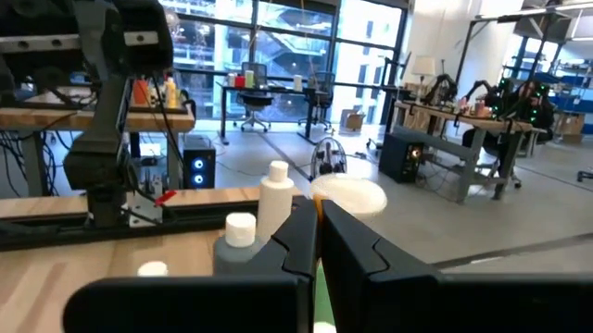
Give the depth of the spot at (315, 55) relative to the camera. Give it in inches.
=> 185.0 inches.
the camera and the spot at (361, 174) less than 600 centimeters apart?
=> Yep.
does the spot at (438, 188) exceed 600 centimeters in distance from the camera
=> Nope.
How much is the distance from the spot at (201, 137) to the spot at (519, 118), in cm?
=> 305.4 centimeters.
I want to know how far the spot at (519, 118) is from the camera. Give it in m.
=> 2.979 meters.
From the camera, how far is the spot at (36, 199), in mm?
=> 578 millimeters.
